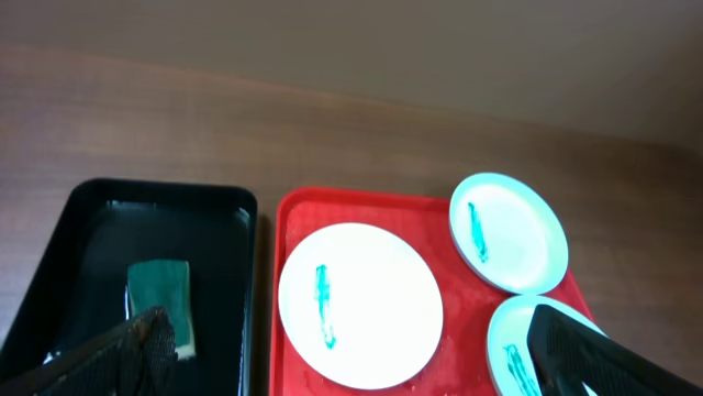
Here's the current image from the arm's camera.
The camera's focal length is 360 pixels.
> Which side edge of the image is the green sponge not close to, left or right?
right
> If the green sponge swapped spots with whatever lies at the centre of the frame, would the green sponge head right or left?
right
